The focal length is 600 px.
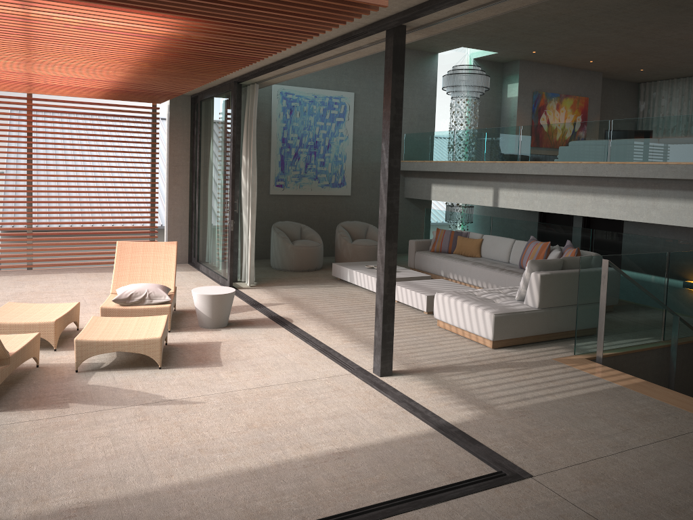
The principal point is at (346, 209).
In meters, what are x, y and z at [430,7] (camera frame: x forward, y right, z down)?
(4.20, 0.59, -1.42)

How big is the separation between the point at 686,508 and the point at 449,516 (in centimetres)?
130

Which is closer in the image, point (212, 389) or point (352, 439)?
point (352, 439)

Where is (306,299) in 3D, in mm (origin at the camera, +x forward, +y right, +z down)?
(7979, -537, 1198)

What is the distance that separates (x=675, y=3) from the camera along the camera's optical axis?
339 inches

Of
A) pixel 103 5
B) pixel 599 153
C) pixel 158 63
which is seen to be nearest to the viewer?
pixel 103 5

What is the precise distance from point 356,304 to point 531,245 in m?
2.67

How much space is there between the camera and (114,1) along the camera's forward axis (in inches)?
149

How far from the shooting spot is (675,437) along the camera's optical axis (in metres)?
4.09

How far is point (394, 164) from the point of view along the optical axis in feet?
16.3

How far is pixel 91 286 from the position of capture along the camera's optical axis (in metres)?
8.42

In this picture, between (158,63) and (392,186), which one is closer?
(392,186)

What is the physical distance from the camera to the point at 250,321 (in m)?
6.84

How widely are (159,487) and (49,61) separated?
4707 mm

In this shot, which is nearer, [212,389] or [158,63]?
[212,389]

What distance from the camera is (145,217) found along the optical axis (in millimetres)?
10313

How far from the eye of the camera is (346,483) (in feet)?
11.1

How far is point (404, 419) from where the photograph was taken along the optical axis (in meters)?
4.28

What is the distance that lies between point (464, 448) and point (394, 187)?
2.11 m

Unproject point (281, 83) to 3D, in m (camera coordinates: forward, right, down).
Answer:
(11.22, -1.23, -2.37)

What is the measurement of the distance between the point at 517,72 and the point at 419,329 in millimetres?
8474

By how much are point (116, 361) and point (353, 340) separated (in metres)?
2.28

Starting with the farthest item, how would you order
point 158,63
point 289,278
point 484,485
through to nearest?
point 289,278
point 158,63
point 484,485
